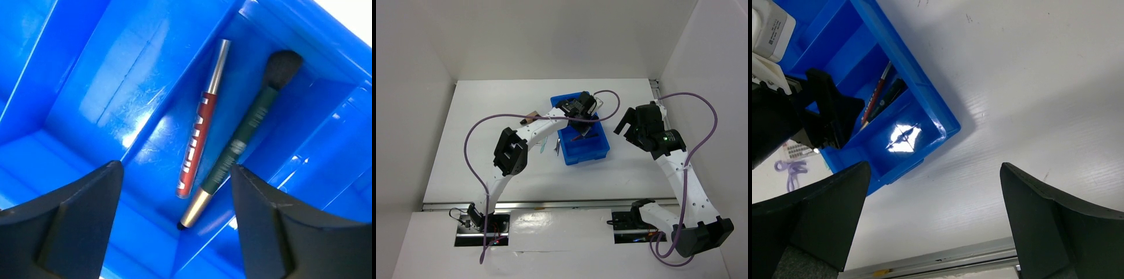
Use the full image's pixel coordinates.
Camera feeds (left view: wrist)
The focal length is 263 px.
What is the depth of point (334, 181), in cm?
21.6
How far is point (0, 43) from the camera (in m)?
0.219
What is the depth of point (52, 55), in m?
0.179
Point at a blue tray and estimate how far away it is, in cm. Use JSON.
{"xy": [105, 63], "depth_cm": 21.2}
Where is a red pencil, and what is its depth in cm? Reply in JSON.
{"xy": [202, 146], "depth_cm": 21.6}
